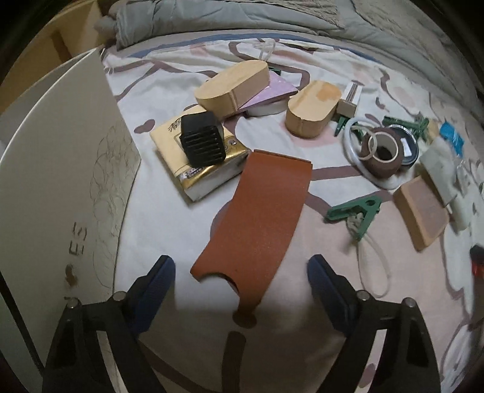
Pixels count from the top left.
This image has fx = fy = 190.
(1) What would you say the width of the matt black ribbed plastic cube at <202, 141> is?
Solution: 0.028 metres
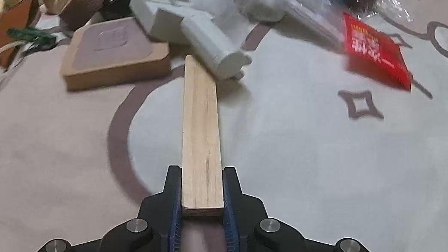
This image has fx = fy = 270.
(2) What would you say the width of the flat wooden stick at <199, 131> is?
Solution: 0.018 metres
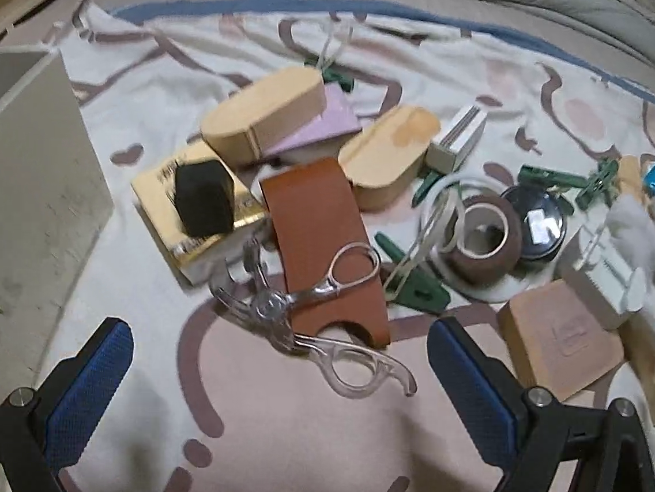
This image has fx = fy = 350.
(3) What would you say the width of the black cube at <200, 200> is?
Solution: 0.029 metres
